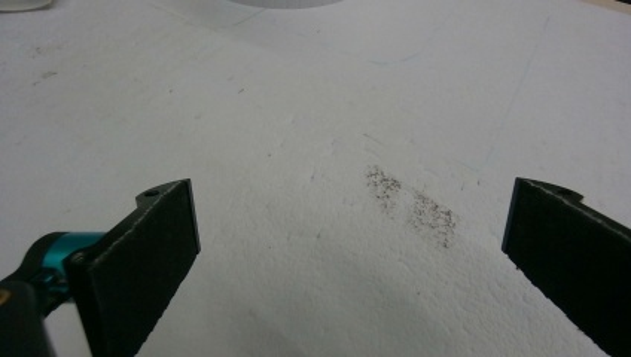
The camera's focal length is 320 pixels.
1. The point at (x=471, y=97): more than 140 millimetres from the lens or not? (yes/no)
Yes
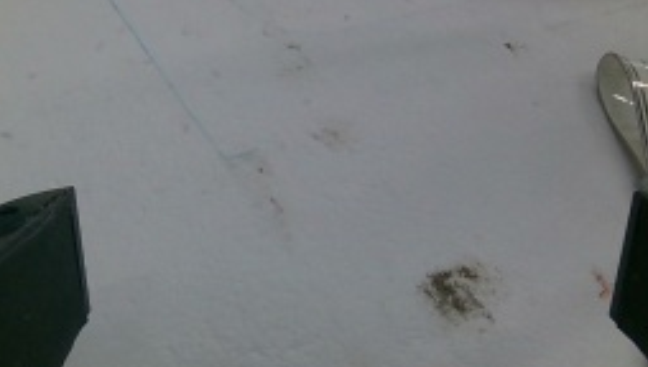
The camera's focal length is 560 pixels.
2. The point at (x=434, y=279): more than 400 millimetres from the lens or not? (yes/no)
No
